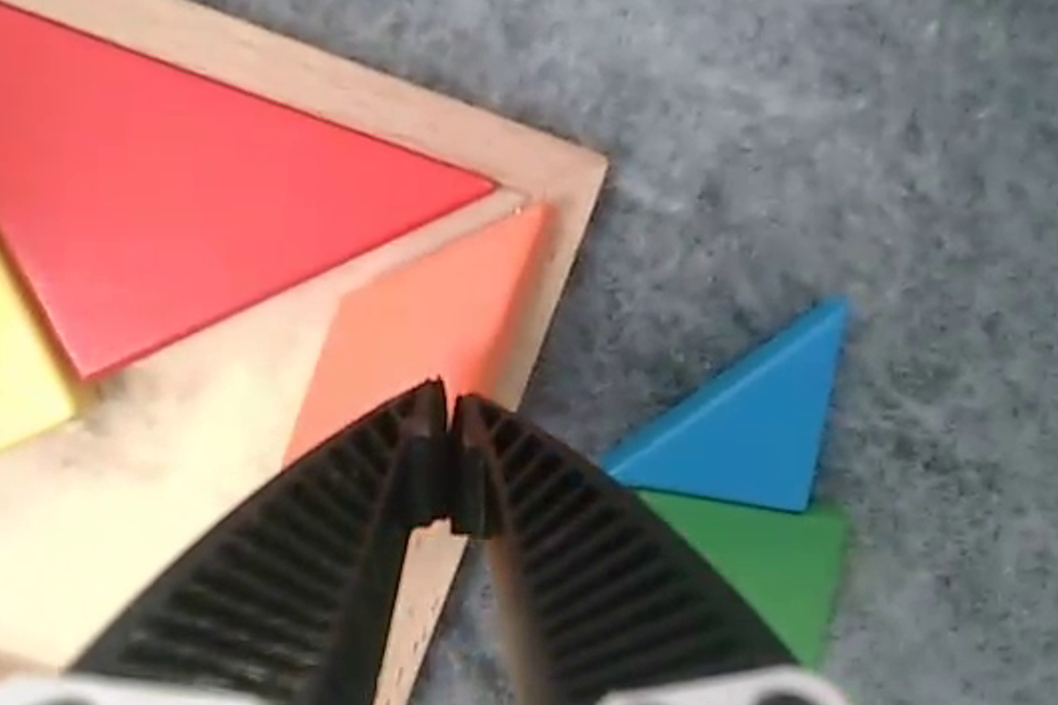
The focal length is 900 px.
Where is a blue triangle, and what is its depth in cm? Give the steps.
Position in the image: (740, 439)
Endpoints: (717, 375), (808, 503)
Span in the image = sqrt((808 - 717)**2 + (503 - 375)**2) = 157 px
Real span ~ 2.5 cm
Depth = focal length * real span / span in the image = 900 * 2.5 / 157 = 14.3 cm
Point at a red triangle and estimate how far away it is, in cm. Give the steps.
Position in the image: (156, 198)
Endpoints: (73, 365), (180, 69)
Span in the image = sqrt((180 - 73)**2 + (365 - 69)**2) = 315 px
Real span ~ 4.7 cm
Depth = focal length * real span / span in the image = 900 * 4.7 / 315 = 13.4 cm
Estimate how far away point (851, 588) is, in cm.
15.5
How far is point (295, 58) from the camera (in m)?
0.133
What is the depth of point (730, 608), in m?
0.087
